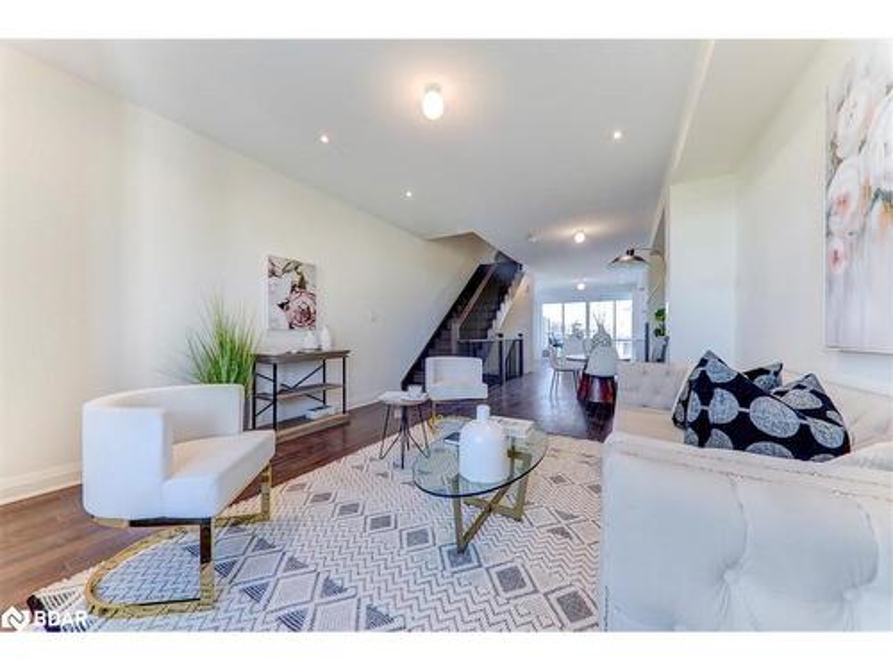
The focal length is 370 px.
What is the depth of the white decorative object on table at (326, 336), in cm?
421.1
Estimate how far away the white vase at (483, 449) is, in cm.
169.3
